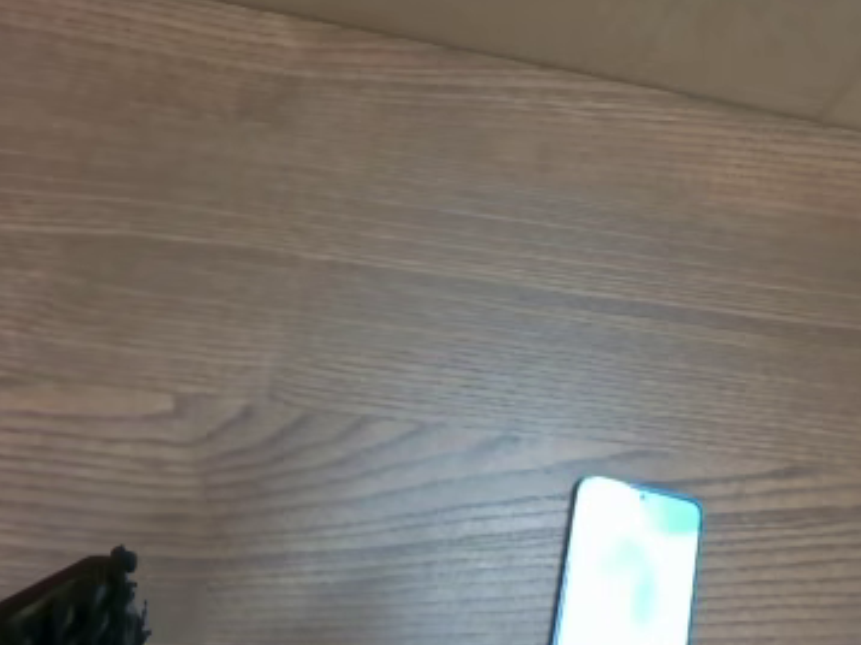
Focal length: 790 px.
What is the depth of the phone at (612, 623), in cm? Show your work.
Real size: about 7.4 cm
Endpoints: (555, 615), (686, 635)
Apparent size = sqrt((686 - 555)^2 + (635 - 615)^2) = 133 px
Depth = focal length * real size / apparent size = 790 * 7.4 / 133 = 44.0 cm
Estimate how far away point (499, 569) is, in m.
0.422
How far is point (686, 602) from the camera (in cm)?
43.0
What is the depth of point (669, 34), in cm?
50.0
